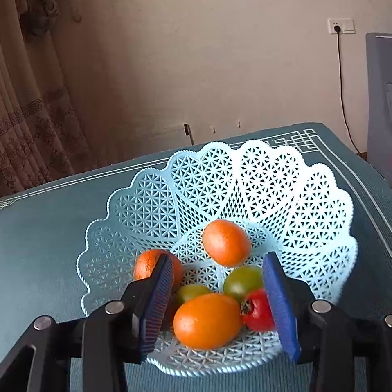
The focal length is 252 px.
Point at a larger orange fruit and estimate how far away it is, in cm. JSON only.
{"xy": [208, 321], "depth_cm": 13.4}
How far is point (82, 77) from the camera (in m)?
1.125
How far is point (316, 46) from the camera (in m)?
1.135
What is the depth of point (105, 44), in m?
1.048
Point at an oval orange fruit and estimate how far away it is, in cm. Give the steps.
Position in the image: (226, 243)
Endpoints: (206, 226), (246, 259)
Apparent size = sqrt((246 - 206)^2 + (259 - 226)^2) = 52 px
Physical size ≈ 4.2 cm
Distance = focal length * physical size / apparent size = 252 * 4.2 / 52 = 20.4 cm
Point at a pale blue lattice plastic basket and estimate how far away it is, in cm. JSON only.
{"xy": [261, 179], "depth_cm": 24.9}
